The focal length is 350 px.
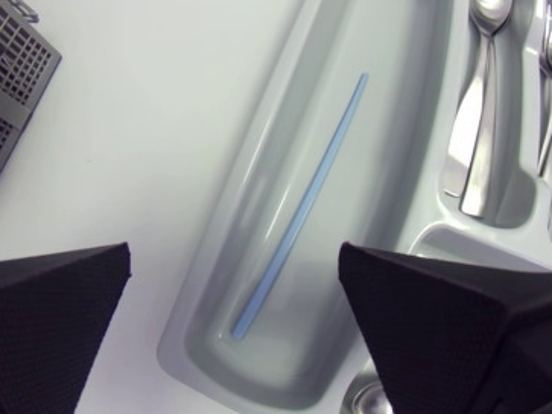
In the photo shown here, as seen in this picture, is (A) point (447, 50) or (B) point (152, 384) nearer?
(A) point (447, 50)

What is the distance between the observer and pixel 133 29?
0.247m

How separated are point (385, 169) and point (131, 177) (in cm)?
16.2

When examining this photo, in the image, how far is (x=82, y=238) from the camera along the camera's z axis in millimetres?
212

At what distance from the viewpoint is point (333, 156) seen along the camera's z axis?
7.88 inches

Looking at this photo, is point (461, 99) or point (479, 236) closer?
point (479, 236)

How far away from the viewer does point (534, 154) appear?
16.0 centimetres

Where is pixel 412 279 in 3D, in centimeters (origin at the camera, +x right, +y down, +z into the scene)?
(3.0, 1.6, 7.1)

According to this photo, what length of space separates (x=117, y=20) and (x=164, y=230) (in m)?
0.200

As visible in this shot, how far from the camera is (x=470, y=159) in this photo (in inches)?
7.34

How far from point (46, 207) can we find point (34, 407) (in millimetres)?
222

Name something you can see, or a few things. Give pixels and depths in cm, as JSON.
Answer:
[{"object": "spoon", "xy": [479, 75], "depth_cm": 19.1}]

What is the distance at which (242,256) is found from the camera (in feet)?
0.607

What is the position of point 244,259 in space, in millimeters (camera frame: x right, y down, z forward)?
(-17, 29, 187)

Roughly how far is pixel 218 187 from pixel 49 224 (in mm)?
136

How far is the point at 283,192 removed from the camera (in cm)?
19.8

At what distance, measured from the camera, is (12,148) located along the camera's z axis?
0.239 metres

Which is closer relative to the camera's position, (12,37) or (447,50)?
(447,50)
